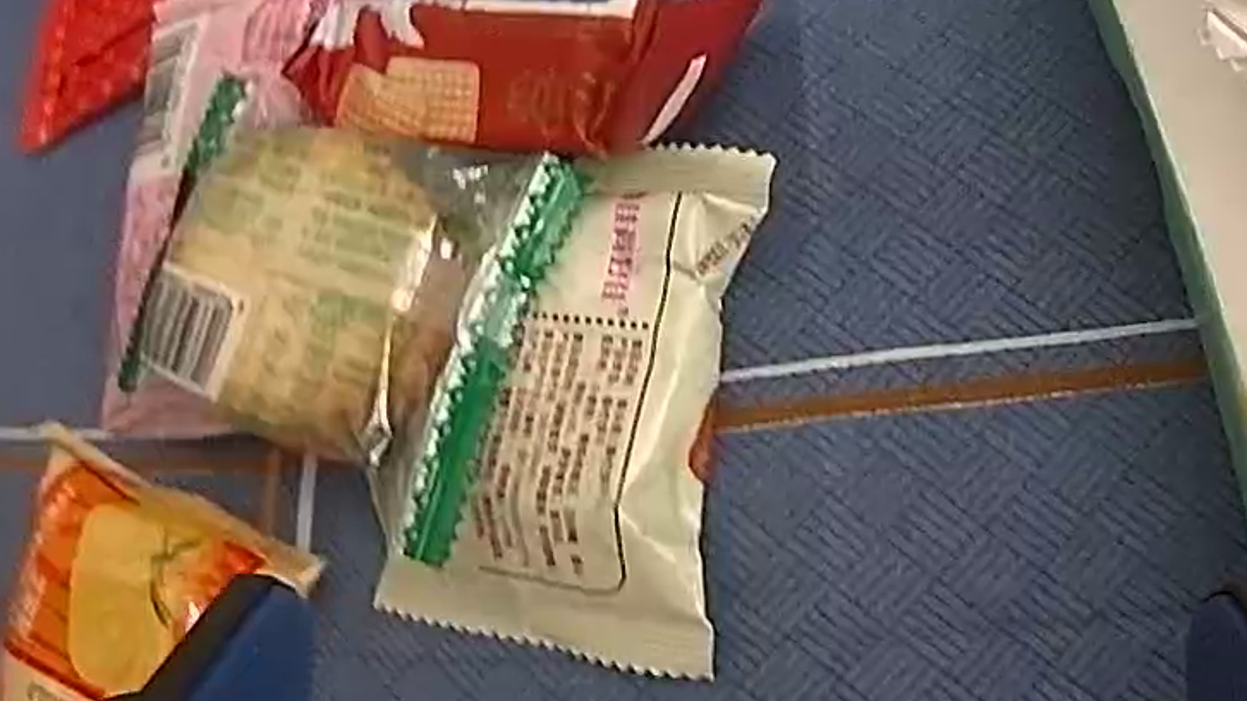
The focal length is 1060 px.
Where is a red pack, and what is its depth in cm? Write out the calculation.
Pixel: (468, 74)
Edge pixels: (525, 1), (528, 152)
Size in the image = √((528 − 525)² + (152 − 1)²) = 151 px
True size ≈ 2.5 cm
Distance from the camera = focal length × true size ÷ size in the image = 1060 × 2.5 ÷ 151 = 17.5 cm
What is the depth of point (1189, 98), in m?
0.169
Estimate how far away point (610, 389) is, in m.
0.161
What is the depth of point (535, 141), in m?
0.167
